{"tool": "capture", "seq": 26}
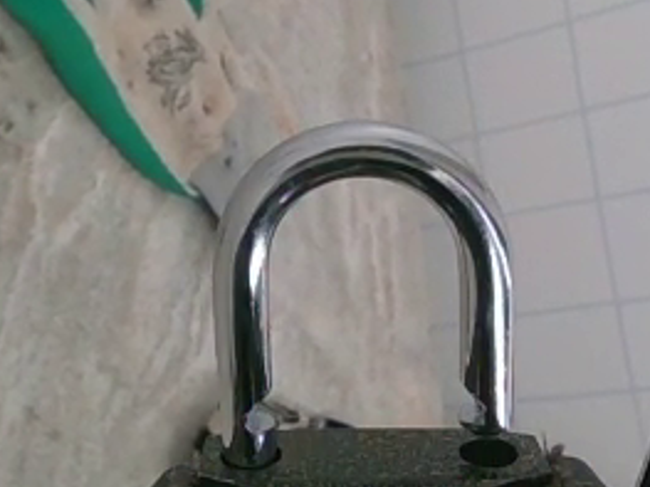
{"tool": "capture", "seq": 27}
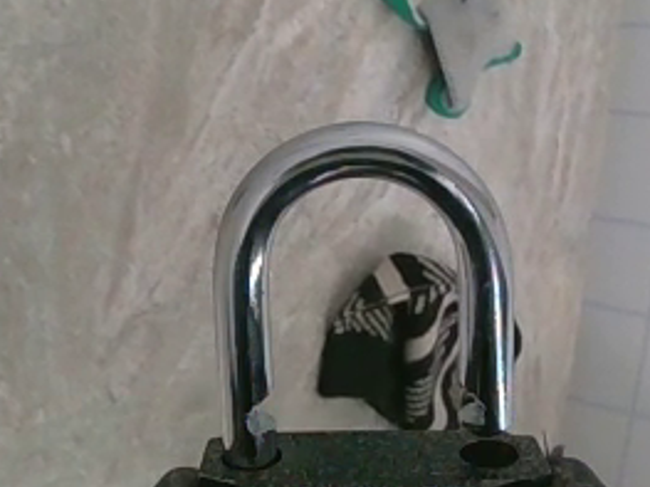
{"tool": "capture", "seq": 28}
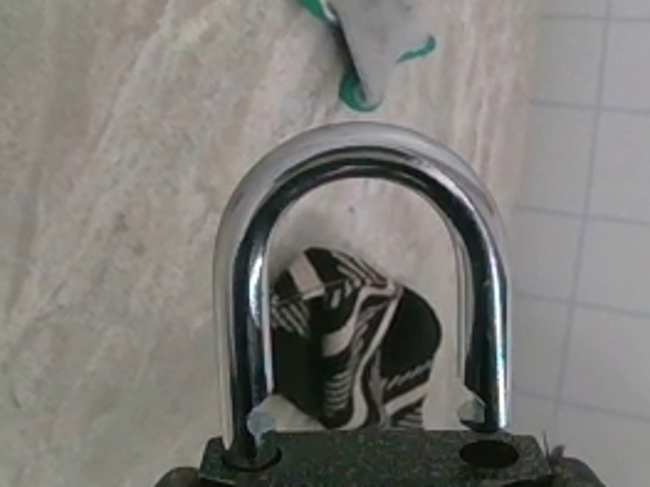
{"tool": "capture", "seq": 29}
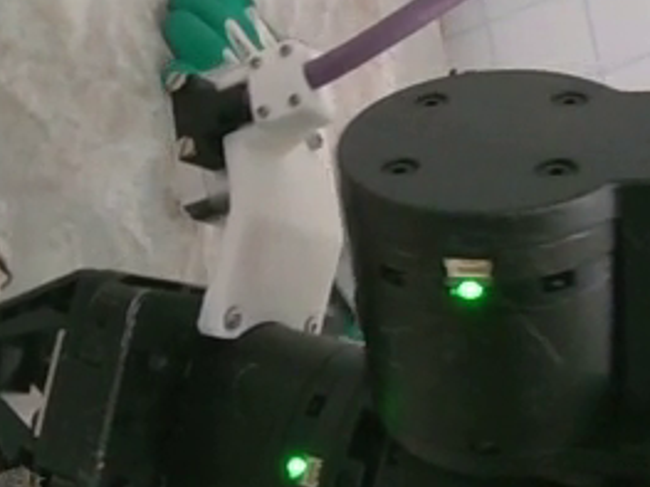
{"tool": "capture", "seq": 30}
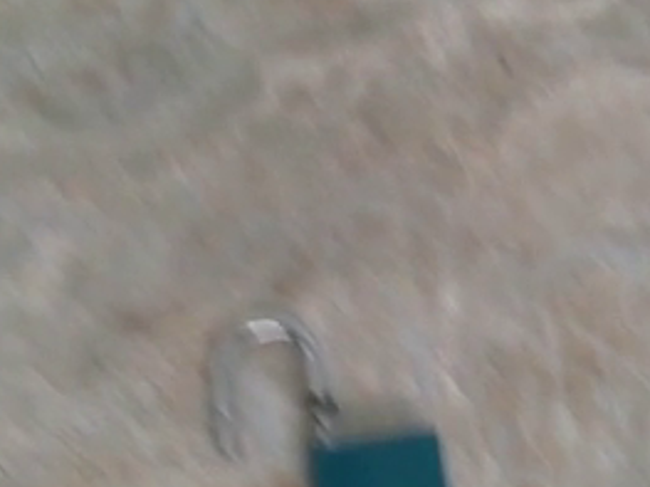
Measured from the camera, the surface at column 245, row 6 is 29.8 centimetres away.
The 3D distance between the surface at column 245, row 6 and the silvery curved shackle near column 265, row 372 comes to 11.2 centimetres.
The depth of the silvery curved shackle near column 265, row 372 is 27.2 centimetres.
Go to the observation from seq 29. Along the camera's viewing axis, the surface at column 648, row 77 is 83.5 centimetres out.
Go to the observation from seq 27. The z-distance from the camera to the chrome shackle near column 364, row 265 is 40.7 centimetres.
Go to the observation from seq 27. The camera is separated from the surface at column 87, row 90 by 27.2 centimetres.
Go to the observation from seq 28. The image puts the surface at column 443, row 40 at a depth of 51.6 centimetres.
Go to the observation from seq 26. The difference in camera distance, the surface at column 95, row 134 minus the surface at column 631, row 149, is -29.3 centimetres.
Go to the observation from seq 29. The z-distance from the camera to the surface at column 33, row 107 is 39.2 centimetres.
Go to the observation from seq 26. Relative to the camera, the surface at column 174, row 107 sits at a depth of 43.6 centimetres.
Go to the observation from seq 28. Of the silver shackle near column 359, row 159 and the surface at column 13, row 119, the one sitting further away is the surface at column 13, row 119.
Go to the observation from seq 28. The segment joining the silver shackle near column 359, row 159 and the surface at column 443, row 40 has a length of 43.5 centimetres.
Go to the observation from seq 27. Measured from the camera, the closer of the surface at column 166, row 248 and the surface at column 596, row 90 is the surface at column 166, row 248.
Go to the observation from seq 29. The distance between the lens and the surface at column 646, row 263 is 15.7 centimetres.
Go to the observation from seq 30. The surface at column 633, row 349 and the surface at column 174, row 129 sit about 16.3 centimetres from each other.
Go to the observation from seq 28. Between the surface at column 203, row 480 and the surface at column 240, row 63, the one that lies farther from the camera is the surface at column 240, row 63.
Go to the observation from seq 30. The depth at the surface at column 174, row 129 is 28.0 centimetres.
